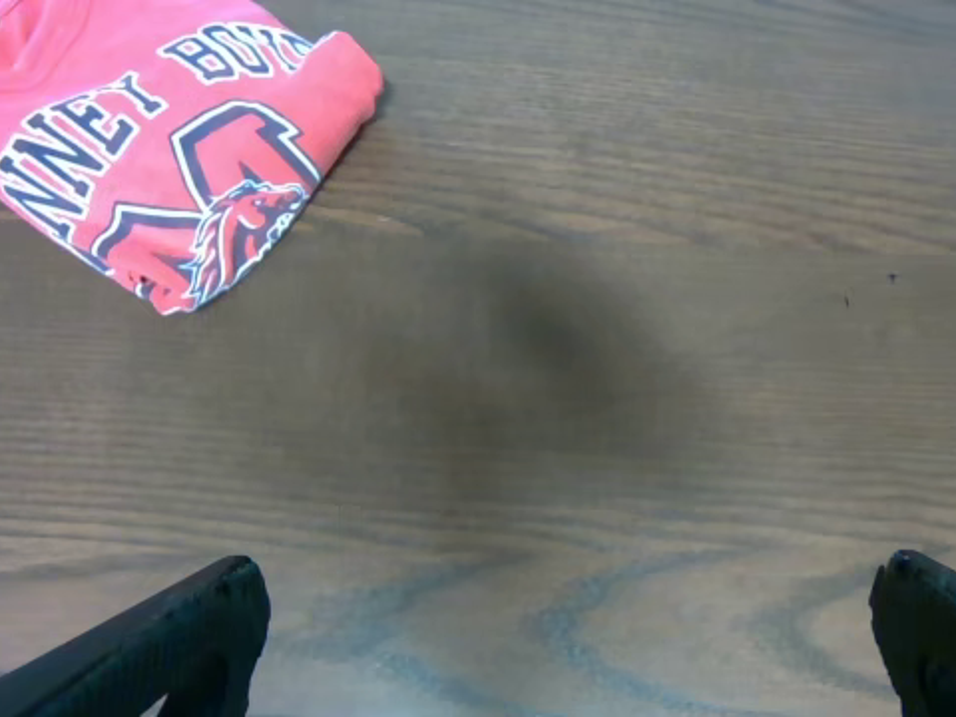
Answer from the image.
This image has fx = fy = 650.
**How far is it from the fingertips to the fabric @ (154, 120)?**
About 357 millimetres.

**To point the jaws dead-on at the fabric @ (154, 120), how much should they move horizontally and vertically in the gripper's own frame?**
217 millimetres left, 38 millimetres up.

